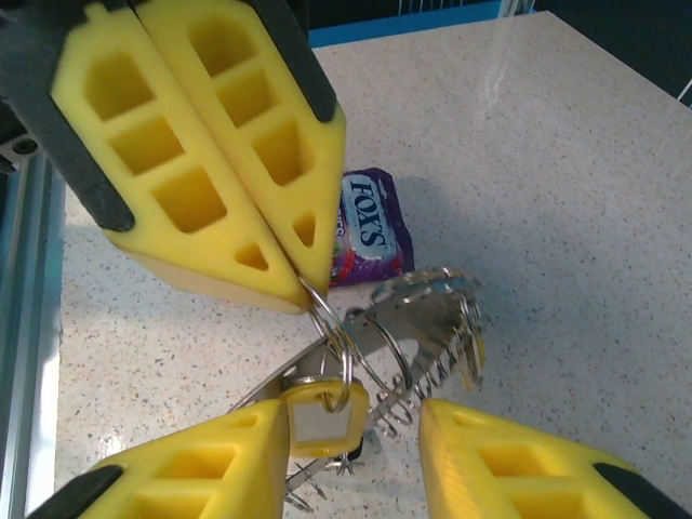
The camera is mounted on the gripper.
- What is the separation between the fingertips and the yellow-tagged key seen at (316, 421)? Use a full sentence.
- Measured at the fingertips, my distance to the yellow-tagged key seen at (316, 421) is 0.012 metres.
